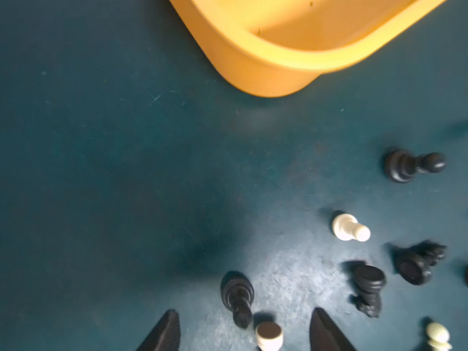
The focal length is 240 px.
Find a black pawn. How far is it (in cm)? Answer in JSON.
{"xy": [238, 289], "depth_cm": 13.8}
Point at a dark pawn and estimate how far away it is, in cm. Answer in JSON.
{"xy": [404, 166], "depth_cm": 15.1}
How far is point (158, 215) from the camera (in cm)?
14.0
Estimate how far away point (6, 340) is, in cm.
12.9
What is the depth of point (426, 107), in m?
0.16
